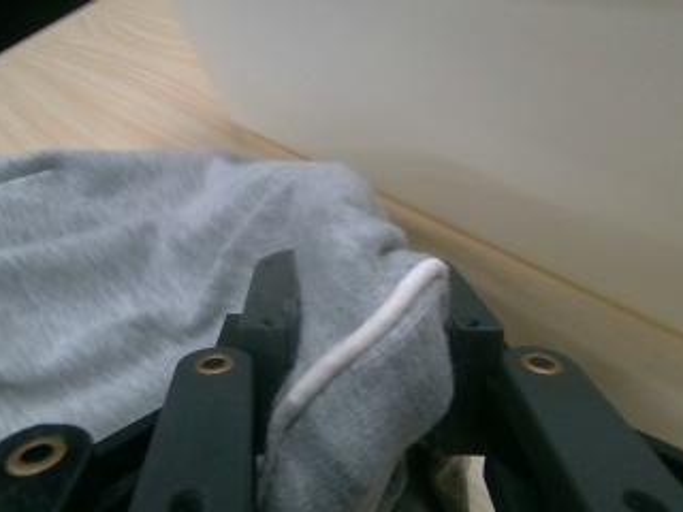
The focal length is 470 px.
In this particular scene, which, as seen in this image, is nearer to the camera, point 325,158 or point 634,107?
point 634,107

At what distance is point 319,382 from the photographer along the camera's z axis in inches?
2.62

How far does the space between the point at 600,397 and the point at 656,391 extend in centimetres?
7.5

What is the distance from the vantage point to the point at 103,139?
0.259 m

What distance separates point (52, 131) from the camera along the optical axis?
281mm

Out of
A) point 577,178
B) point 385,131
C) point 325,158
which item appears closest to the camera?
point 577,178

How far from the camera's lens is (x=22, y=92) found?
0.331 metres

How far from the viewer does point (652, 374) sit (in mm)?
126

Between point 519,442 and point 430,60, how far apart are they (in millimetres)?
81

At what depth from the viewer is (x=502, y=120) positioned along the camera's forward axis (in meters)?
0.107

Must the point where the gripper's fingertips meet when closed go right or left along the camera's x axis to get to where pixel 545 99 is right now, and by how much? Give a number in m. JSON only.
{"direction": "right", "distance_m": 0.040}

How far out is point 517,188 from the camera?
122 millimetres

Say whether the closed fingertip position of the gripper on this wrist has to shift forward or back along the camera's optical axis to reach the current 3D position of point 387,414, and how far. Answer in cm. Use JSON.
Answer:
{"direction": "back", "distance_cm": 4.6}

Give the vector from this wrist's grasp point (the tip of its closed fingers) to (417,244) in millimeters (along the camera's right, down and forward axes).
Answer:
(26, -11, 53)

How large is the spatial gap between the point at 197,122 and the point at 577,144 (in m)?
0.202

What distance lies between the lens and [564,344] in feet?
0.442

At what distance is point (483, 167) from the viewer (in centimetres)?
12.4

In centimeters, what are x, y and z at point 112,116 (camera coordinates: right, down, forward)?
(-14.1, -8.6, 27.5)

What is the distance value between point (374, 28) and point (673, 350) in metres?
0.113

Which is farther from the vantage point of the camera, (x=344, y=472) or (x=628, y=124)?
(x=628, y=124)

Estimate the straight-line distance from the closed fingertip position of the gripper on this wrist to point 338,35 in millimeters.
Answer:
64

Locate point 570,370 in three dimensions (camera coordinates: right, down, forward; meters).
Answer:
(0.034, 0.017, 0.071)

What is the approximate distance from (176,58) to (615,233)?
0.945 ft

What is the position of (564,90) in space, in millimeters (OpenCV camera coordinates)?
(42, -31, 90)

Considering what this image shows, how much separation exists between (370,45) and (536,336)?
9.2 cm

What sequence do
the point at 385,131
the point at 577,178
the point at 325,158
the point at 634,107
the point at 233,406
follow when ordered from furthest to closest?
1. the point at 325,158
2. the point at 385,131
3. the point at 577,178
4. the point at 634,107
5. the point at 233,406

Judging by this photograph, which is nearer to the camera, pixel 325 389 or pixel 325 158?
pixel 325 389
